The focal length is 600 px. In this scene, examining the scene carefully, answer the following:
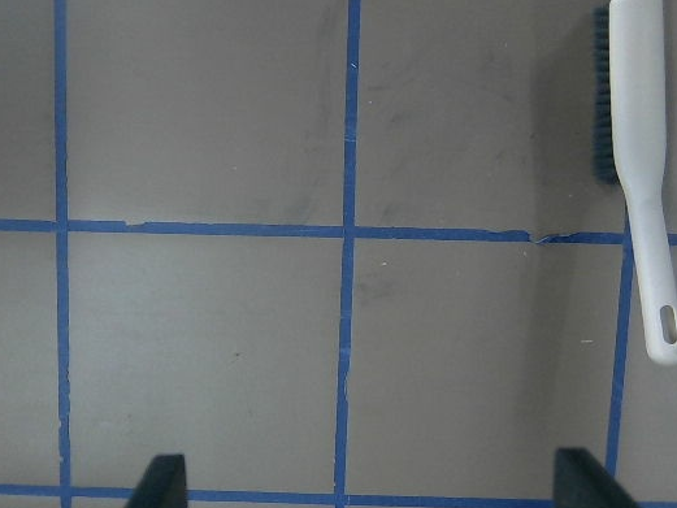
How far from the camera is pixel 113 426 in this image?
53.0cm

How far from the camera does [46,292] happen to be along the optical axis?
51.5cm

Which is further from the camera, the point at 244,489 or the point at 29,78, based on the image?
the point at 244,489

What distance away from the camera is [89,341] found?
520 millimetres

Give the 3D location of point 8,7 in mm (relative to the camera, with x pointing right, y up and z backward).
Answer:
(-273, 204, -486)

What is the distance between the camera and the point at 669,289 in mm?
441

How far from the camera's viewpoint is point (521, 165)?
1.660 ft

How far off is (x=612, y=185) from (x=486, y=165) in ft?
0.352

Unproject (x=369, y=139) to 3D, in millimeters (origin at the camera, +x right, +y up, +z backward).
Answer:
(26, 96, -502)

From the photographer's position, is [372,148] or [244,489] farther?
[244,489]

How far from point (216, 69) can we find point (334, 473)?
364 millimetres

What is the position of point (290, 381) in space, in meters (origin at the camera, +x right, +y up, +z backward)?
(-0.042, -0.111, -0.526)

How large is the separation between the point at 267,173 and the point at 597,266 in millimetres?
292

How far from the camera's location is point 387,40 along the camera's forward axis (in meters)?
0.492

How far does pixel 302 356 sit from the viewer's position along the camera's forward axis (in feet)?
1.718

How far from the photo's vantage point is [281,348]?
0.523m

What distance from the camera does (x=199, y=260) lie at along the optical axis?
0.512m

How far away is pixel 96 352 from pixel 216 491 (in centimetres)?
16.3

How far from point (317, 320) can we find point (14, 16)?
0.358 metres

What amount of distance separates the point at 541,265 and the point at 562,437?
0.504 ft
